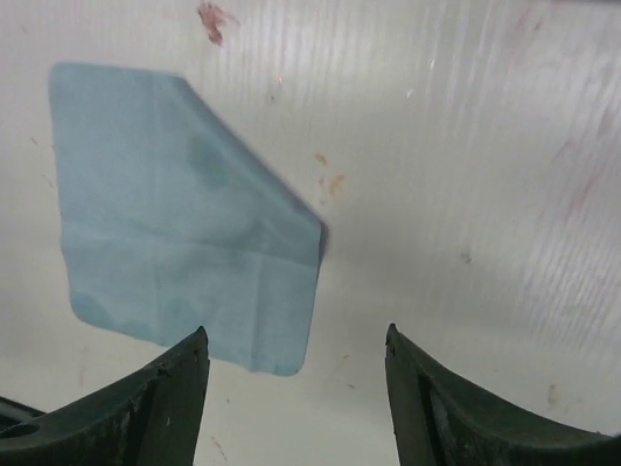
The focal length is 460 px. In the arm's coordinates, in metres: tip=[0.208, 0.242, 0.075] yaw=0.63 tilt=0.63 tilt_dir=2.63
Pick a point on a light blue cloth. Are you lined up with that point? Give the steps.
Light blue cloth: pixel (183, 238)
Spot straight below the gripper: (341, 286)
Error right in the image ≈ -0.077 m
Error up in the image ≈ 0.018 m
Image right, in the arm's axes = (cos(yaw), sin(yaw)) = (cos(0.63), sin(0.63)) = (0.808, 0.589)
Image up, in the arm's axes = (-sin(yaw), cos(yaw)) = (-0.589, 0.808)
Move = error right * image right + error up * image up = -0.077 * (0.808, 0.589) + 0.018 * (-0.589, 0.808) = (-0.073, -0.031) m
New position = tip + move = (0.208, 0.242) + (-0.073, -0.031) = (0.135, 0.211) m
Length of the move = sqrt((-0.073)^2 + (-0.031)^2) = 0.079 m
Lined up (within 0.02 m)? 0.079 >= 0.02, so no
